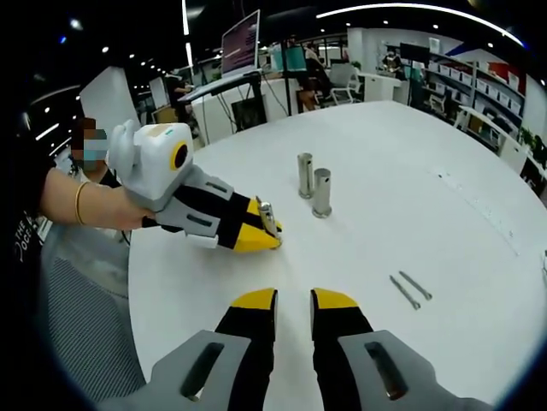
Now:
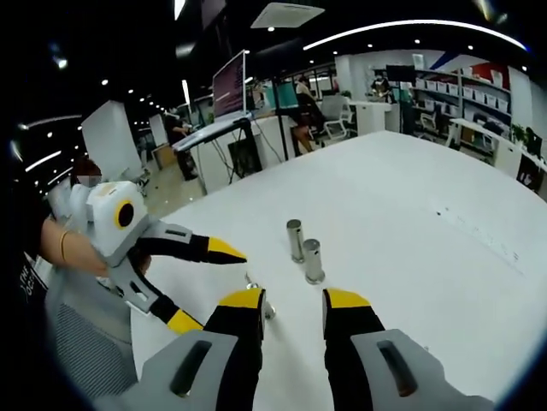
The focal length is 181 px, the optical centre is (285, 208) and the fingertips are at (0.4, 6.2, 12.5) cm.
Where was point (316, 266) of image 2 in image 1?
[324, 198]
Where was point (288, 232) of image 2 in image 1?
[298, 163]
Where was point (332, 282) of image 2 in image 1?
[339, 220]
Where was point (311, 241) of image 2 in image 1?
[322, 170]
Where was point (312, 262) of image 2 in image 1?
[321, 192]
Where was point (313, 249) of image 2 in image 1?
[324, 176]
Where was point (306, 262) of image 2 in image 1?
[313, 196]
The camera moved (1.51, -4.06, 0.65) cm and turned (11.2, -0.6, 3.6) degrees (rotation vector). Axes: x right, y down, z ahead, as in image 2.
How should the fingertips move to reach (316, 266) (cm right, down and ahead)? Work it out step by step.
In image 1: (324, 198)
Lens distortion: too large to triangulate
Depth by eye ≈ 20.1 cm
Right of the camera ≈ 3.6 cm
Down from the camera ≈ 6.7 cm
Offset = (right, down, depth) - fingertips = (3.6, 6.7, 20.1) - (0.4, 6.2, 12.5) = (3.2, 0.5, 7.6) cm
If I closed now, would that point be between the fingertips? no
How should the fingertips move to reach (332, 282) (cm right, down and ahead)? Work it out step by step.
In image 1: (339, 220)
Lens distortion: too large to triangulate
Depth by eye ≈ 21.5 cm
Right of the camera ≈ 6.1 cm
Down from the camera ≈ 9.4 cm
Offset = (right, down, depth) - fingertips = (6.1, 9.4, 21.5) - (0.4, 6.2, 12.5) = (5.7, 3.2, 9.0) cm
If I closed now, would that point be between the fingertips? no
